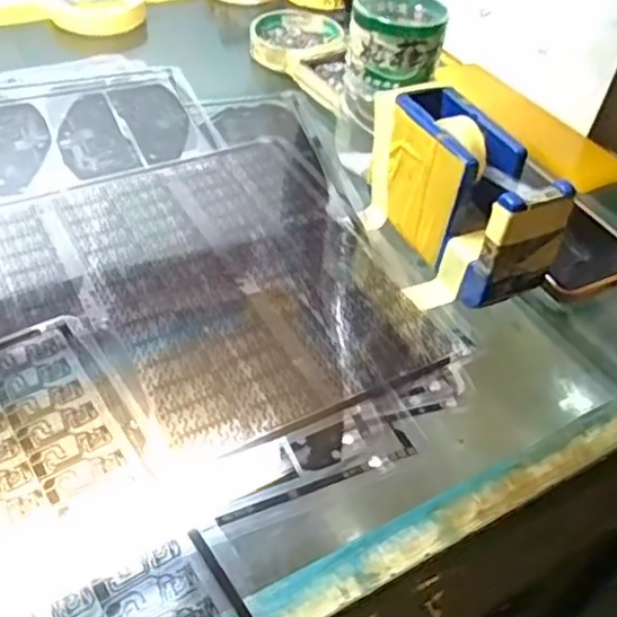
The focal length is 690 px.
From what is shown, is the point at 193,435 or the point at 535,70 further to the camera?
the point at 535,70

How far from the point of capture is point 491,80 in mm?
638

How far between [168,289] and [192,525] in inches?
6.02

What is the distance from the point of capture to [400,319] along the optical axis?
1.312 ft

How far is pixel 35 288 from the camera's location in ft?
1.298

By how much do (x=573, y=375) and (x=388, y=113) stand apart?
1.057 feet

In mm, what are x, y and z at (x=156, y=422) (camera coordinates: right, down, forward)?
(-74, 56, 335)

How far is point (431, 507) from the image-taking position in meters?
0.323

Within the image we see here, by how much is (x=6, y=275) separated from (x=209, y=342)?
0.430 feet

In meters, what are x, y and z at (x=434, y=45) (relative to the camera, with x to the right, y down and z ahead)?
(0.079, -0.165, 0.436)

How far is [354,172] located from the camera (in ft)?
1.654

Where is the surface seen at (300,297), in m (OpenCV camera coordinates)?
(-0.005, -0.007, 0.407)

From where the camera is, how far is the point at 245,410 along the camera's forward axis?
344 millimetres

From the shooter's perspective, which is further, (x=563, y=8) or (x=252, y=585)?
(x=563, y=8)

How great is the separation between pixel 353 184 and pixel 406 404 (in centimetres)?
19.8

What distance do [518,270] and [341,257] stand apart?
4.24 inches

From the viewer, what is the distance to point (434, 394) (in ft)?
1.185

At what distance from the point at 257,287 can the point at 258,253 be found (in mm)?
32

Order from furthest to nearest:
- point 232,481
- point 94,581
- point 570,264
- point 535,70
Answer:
point 570,264 → point 535,70 → point 232,481 → point 94,581

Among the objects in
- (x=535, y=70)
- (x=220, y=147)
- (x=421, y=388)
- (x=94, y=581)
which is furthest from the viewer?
(x=535, y=70)

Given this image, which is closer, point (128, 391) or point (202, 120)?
point (128, 391)

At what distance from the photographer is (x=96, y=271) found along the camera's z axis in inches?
16.14

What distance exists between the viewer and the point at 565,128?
57.8 cm
